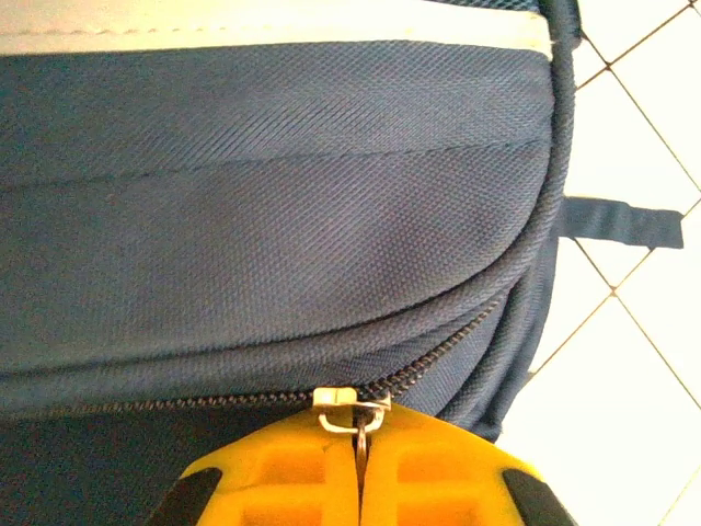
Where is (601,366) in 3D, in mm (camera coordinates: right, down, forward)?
(132, 53, 224)

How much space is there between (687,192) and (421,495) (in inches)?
11.58

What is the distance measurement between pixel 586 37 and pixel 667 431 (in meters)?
0.232

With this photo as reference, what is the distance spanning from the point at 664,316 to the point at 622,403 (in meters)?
0.058

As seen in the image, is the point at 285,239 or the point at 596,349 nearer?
the point at 285,239

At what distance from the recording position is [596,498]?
8.28 inches

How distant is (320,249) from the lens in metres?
0.097

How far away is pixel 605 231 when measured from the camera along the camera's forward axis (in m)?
0.241

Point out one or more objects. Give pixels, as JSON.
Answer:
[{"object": "zip", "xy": [460, 344]}]

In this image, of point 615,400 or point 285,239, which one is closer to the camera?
point 285,239

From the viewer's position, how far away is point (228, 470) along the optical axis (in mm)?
64

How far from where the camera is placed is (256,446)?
0.071 m

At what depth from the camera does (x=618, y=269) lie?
0.239 meters

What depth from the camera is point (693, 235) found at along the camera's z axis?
0.845 ft

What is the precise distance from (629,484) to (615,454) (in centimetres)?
1.6

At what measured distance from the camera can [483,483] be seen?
0.199 ft

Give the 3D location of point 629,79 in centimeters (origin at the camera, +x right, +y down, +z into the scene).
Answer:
(17.5, -11.6, 26.7)

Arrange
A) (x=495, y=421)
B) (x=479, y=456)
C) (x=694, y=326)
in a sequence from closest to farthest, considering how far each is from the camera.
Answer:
(x=479, y=456), (x=495, y=421), (x=694, y=326)
